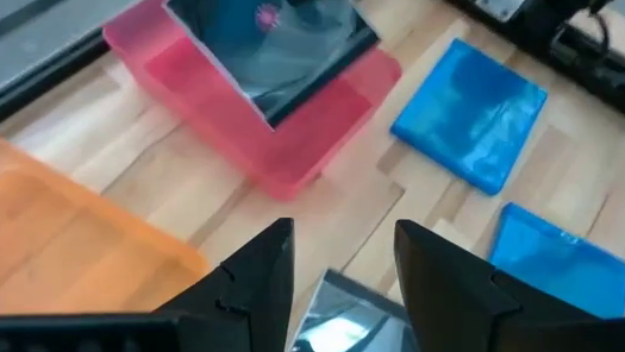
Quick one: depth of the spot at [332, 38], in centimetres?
31.7

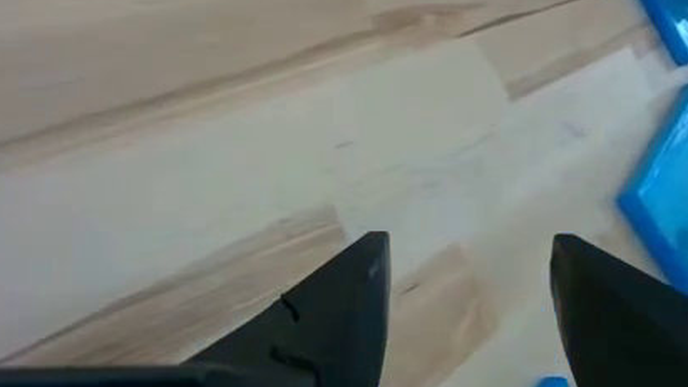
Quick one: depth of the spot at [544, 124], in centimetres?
32.1

